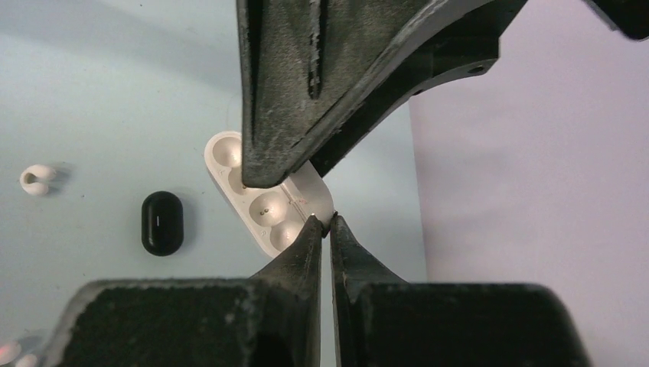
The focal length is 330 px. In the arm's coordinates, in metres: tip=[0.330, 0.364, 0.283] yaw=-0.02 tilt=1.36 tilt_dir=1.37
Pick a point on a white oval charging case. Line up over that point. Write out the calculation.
White oval charging case: pixel (273, 209)
Where the gripper would land: (161, 280)
Gap right in the picture ~ -0.020 m (measured in the arm's xy plane; from this camera angle, the point appears right of the landing spot)
Gap up in the picture ~ 0.006 m
Picture right, in the arm's axes = (cos(yaw), sin(yaw)) = (cos(-0.02), sin(-0.02)) = (1.000, -0.020)
Picture up, in the arm's axes = (-sin(yaw), cos(yaw)) = (0.020, 1.000)
Move = gap right * picture right + gap up * picture up = -0.020 * (1.000, -0.020) + 0.006 * (0.020, 1.000) = (-0.020, 0.006) m
Target = tip + move = (0.330, 0.364) + (-0.020, 0.006) = (0.310, 0.370) m
Length of the move = sqrt((-0.020)**2 + 0.006**2) = 0.021 m
Lined up already (within 0.02 m)? 0.021 >= 0.02, so no
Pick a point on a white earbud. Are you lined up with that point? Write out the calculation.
White earbud: pixel (39, 171)
Where the gripper would land: (161, 280)
Gap right in the picture ~ -0.122 m
Gap up in the picture ~ 0.084 m
Picture right, in the arm's axes = (cos(yaw), sin(yaw)) = (cos(-0.02), sin(-0.02)) = (1.000, -0.020)
Picture up, in the arm's axes = (-sin(yaw), cos(yaw)) = (0.020, 1.000)
Move = gap right * picture right + gap up * picture up = -0.122 * (1.000, -0.020) + 0.084 * (0.020, 1.000) = (-0.120, 0.086) m
Target = tip + move = (0.330, 0.364) + (-0.120, 0.086) = (0.210, 0.450) m
Length of the move = sqrt((-0.120)**2 + 0.086**2) = 0.148 m
Lined up (within 0.02 m)? 0.148 >= 0.02, so no
